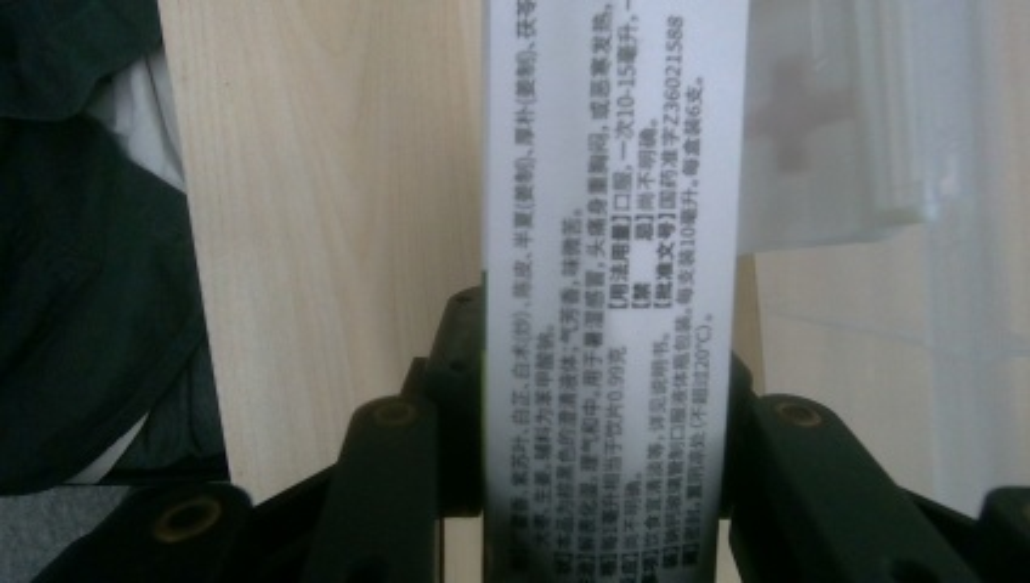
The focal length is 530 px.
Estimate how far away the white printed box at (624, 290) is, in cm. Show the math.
Actual size ≈ 3.0 cm
Endpoints: (486, 289), (731, 292)
Apparent size = √((731 − 486)² + (292 − 289)²) = 245 px
Depth = focal length × actual size / apparent size = 530 × 3.0 / 245 = 6.5 cm
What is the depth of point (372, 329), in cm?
20.8
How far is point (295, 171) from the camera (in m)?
0.200
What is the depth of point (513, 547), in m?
0.069
